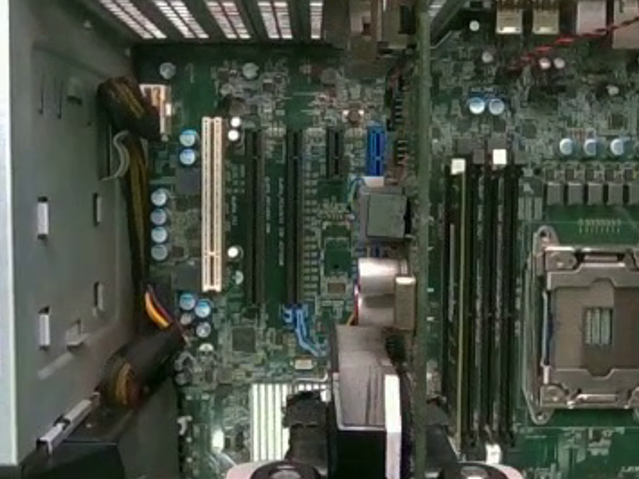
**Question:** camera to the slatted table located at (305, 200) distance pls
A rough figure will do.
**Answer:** Slatted table not visible

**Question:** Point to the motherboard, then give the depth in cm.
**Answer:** (598, 135), 36 cm

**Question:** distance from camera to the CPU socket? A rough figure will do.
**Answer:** Around 36 cm

